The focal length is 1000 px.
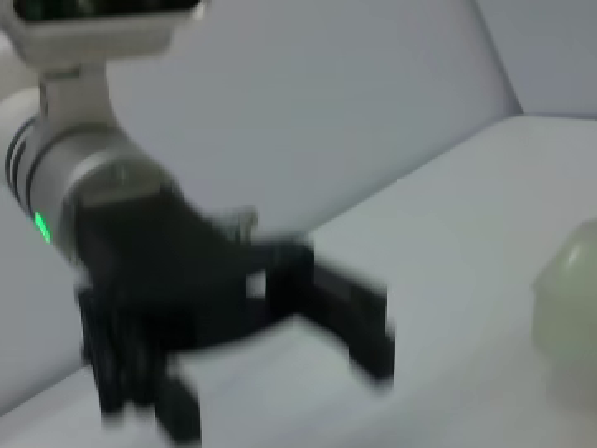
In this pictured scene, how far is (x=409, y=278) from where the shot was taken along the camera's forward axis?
71.5 cm

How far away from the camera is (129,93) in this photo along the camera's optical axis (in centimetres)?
85.3

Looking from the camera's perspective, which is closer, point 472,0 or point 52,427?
point 52,427

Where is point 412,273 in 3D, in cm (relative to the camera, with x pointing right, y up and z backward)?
(8.3, -3.6, -72.3)

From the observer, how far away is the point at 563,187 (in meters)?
0.742

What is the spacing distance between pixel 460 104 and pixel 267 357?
36.6cm

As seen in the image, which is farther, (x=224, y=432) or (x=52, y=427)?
(x=52, y=427)

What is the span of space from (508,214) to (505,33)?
0.229m

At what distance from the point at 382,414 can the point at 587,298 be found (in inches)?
5.27

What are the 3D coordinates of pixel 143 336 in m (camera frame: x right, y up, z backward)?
(-0.059, -0.043, -0.380)

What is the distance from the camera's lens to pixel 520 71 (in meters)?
0.914

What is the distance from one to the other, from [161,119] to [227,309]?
1.646 feet

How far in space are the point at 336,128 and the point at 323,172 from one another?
0.042 meters

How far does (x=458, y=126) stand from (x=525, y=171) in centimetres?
15.7

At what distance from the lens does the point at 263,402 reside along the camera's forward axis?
0.641 meters

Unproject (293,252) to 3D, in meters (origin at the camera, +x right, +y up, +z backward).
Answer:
(-0.002, -0.011, -0.403)

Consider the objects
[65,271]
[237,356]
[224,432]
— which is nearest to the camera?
[224,432]

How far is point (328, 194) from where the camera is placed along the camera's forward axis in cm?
92.6

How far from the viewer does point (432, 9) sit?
0.920 metres

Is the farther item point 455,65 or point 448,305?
point 455,65

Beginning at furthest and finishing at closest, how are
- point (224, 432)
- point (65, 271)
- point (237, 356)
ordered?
point (65, 271) → point (237, 356) → point (224, 432)

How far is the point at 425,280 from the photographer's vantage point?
70.0 centimetres

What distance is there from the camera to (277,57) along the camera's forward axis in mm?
887
